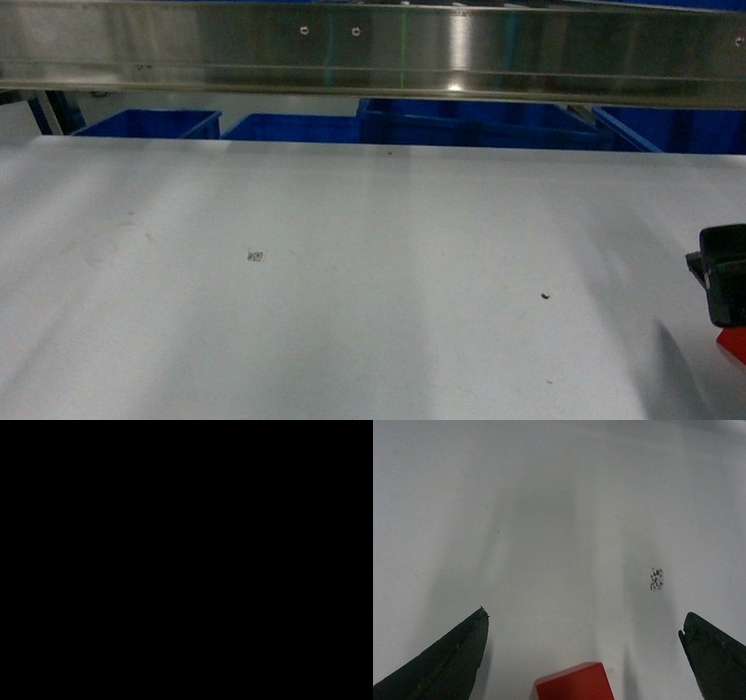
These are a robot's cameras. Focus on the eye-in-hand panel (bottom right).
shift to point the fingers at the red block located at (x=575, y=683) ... Left by 0.3 centimetres, then down by 4.3 centimetres.
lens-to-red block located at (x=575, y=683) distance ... 12.1 centimetres.
